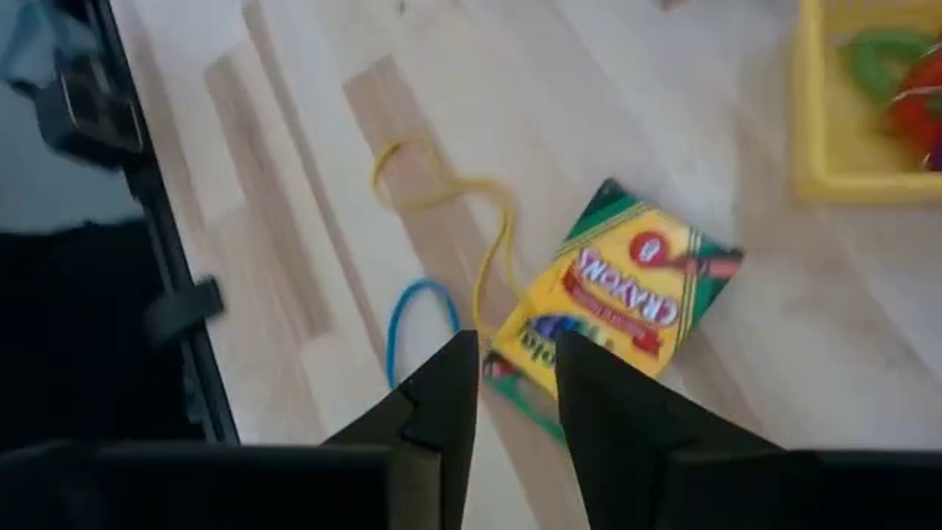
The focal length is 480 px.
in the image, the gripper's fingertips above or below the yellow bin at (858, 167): Below.
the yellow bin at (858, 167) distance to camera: 0.21 meters.
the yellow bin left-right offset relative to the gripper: 0.16 meters right.
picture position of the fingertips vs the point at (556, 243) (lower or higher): Lower.
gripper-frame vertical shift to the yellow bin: 0.02 meters up.
